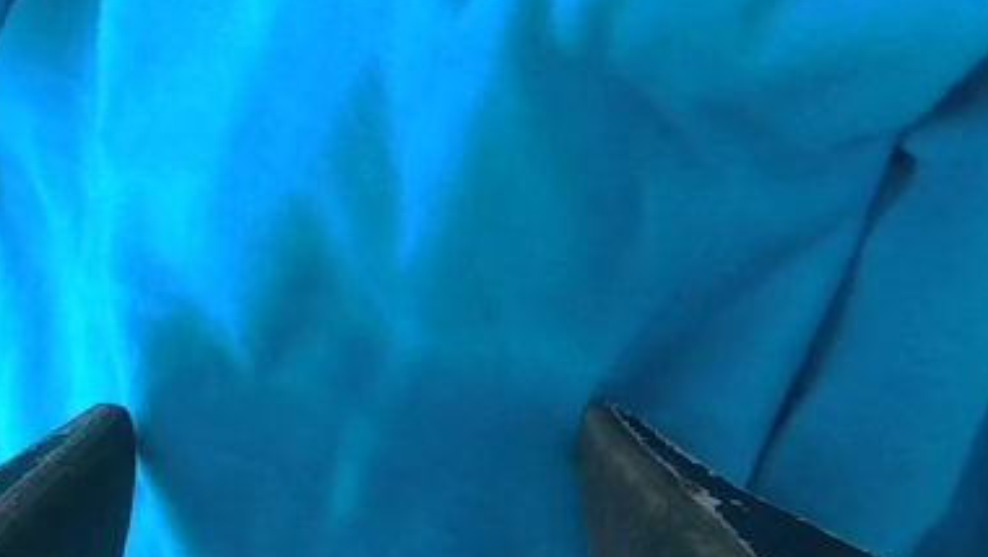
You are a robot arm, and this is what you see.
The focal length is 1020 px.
(1) Does the blue cloth seen at (536,45) lie closer than 0.1 m to the tips of the claw? Return a boolean.
Solution: True
